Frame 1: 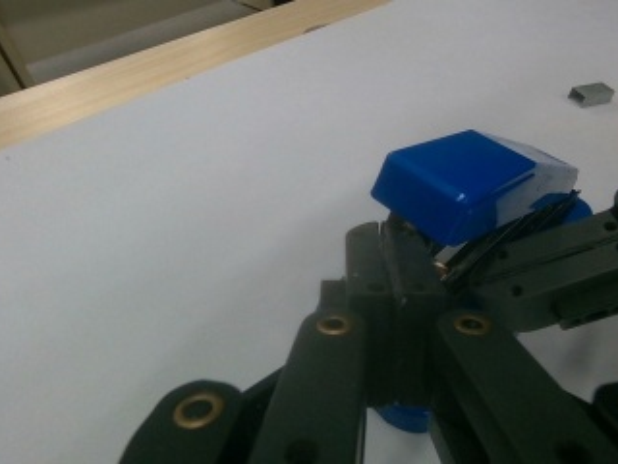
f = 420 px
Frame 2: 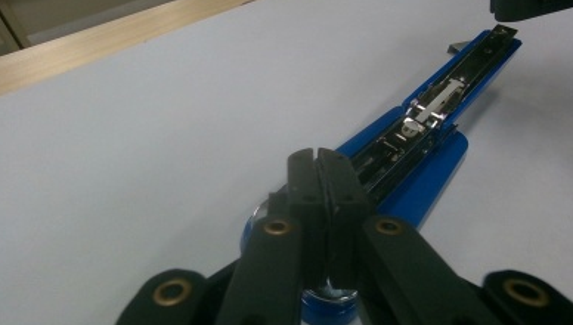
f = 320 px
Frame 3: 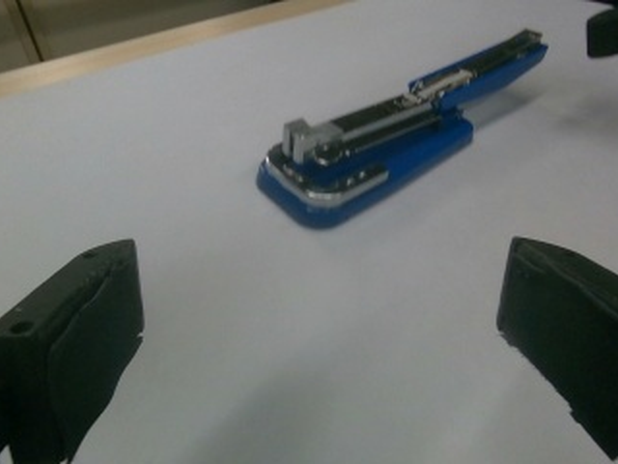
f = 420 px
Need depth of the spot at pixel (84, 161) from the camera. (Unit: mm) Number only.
232
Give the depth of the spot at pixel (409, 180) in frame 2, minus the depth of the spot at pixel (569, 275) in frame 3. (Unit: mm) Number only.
74
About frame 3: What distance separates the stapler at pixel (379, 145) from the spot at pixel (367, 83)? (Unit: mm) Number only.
108
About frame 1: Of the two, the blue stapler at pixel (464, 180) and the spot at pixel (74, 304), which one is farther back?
spot at pixel (74, 304)
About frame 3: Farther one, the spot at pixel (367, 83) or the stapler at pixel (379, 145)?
spot at pixel (367, 83)
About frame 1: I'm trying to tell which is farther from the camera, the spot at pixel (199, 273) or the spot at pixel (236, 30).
spot at pixel (236, 30)
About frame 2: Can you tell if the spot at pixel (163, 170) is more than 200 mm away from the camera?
no
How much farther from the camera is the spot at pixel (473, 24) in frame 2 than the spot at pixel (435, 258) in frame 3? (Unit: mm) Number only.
107
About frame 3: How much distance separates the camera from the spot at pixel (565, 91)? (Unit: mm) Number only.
320
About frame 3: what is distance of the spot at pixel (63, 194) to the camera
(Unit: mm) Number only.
211
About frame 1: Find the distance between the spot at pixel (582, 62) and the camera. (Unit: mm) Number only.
292
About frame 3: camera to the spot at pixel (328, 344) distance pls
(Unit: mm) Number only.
160
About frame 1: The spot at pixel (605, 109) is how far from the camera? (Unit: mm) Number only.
251
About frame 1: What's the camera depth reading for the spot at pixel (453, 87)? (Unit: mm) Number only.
268
